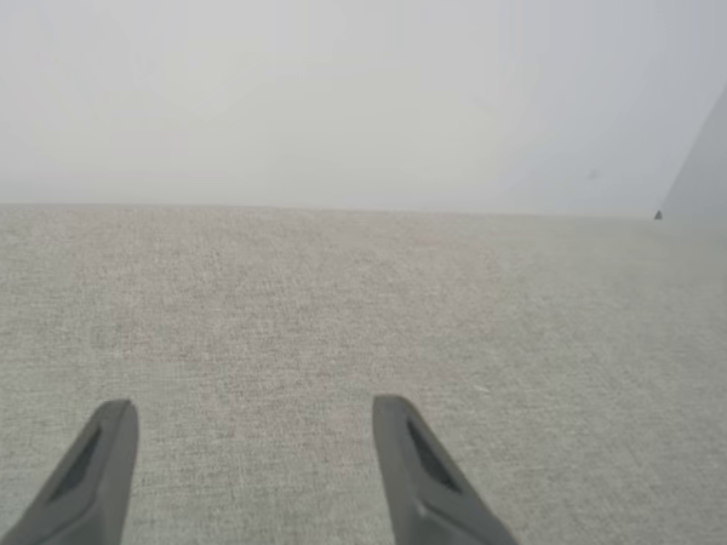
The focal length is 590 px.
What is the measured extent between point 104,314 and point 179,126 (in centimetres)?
33.5

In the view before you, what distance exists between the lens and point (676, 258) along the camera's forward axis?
0.35m

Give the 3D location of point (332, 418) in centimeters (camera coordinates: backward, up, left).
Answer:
(-19.2, -4.8, 1.0)

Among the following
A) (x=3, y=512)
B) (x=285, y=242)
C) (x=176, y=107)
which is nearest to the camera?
(x=3, y=512)

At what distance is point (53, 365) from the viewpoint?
0.19 metres

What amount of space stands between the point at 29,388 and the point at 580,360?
0.21 metres

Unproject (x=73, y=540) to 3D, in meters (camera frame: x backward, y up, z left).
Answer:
(-0.067, -0.034, 0.037)

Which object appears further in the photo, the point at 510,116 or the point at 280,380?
the point at 510,116

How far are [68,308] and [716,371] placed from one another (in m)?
0.26

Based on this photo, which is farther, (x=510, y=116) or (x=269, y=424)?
(x=510, y=116)

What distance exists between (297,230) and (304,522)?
0.18 metres

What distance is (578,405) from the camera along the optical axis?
22.1cm

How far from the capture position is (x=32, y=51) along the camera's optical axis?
453 millimetres

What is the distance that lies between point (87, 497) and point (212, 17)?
18.86 inches

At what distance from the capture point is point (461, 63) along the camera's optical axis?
56.6cm

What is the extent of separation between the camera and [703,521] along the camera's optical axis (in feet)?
0.61

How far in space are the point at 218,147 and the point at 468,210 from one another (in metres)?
0.27

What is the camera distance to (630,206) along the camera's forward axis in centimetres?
70.0

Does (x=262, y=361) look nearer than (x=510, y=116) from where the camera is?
Yes

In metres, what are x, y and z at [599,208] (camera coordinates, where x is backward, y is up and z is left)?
(-0.696, 0.065, -0.249)

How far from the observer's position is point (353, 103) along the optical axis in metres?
0.56

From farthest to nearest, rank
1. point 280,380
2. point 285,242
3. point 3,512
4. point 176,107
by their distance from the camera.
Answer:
point 176,107 → point 285,242 → point 280,380 → point 3,512

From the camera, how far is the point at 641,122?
2.147 ft
